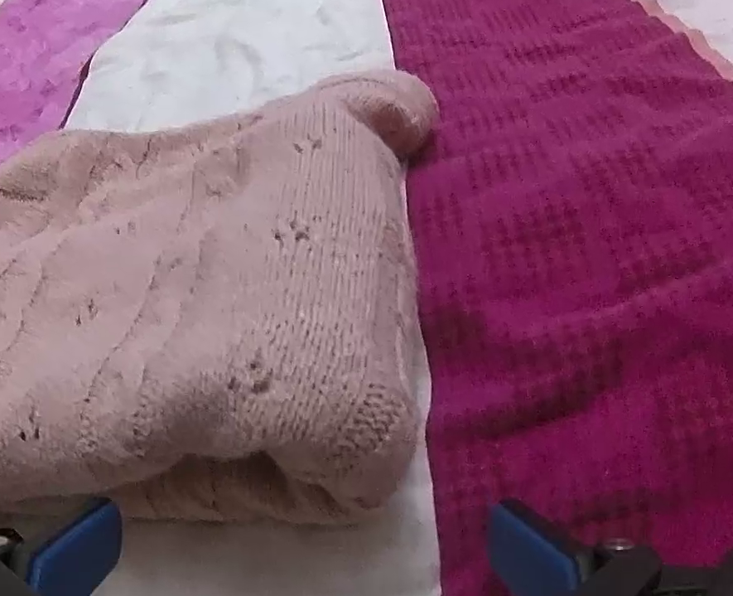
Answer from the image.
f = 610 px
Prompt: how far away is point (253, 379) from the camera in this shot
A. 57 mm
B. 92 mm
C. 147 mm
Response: C

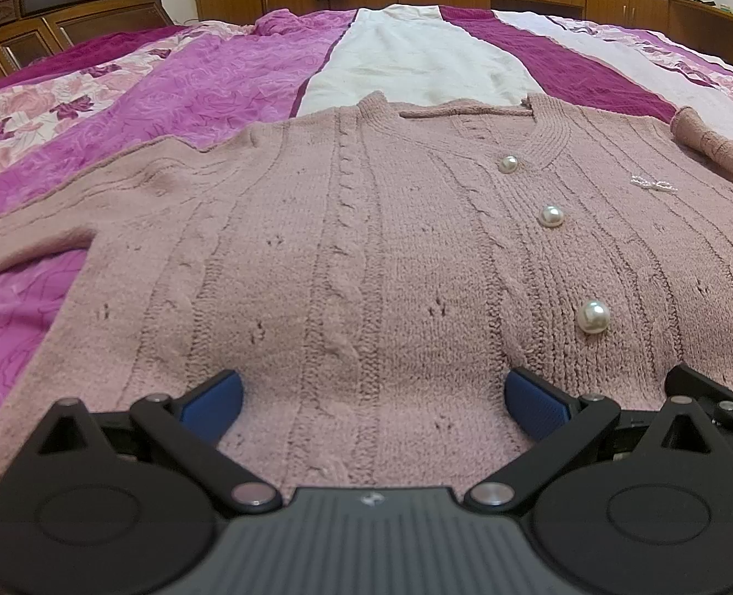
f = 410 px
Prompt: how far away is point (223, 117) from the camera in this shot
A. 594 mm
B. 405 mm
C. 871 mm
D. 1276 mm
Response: B

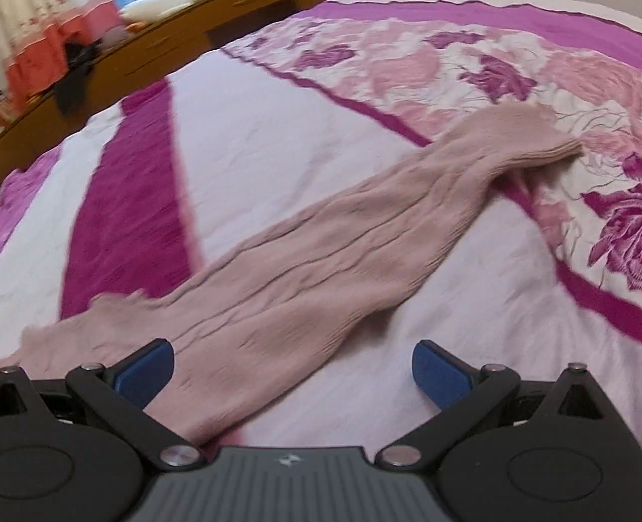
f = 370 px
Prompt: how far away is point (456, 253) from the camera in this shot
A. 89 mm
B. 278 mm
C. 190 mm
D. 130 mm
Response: C

